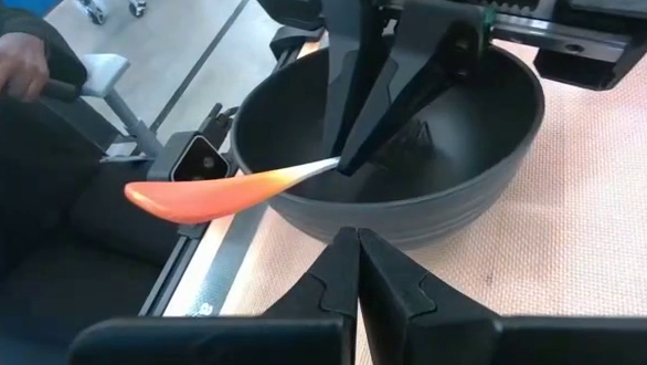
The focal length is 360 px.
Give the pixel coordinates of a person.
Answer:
(14,56)

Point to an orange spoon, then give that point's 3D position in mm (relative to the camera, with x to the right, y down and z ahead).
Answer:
(208, 194), at (-32, 3, 99)

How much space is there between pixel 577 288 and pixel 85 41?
11.167 ft

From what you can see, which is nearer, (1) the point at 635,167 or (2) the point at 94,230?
(1) the point at 635,167

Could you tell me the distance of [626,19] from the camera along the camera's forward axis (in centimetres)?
12.1

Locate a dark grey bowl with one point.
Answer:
[412,190]

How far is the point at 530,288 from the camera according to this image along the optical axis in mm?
178

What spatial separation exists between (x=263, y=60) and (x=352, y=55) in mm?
1752

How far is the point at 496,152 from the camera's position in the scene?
182 mm

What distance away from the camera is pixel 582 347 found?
3.5 cm

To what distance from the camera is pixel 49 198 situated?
1.991 feet

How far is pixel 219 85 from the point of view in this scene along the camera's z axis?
1.781 meters

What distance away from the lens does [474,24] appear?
13.6 centimetres

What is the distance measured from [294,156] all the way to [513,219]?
13.4cm

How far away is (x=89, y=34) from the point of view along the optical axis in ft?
9.110

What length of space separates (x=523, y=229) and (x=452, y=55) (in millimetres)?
106

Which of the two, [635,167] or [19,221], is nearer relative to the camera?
[635,167]

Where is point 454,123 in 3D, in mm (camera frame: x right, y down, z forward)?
(79, -36, 214)

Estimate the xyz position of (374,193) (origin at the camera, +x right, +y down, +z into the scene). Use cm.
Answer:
(3.1, 0.6, 21.8)

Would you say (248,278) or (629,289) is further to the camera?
(248,278)
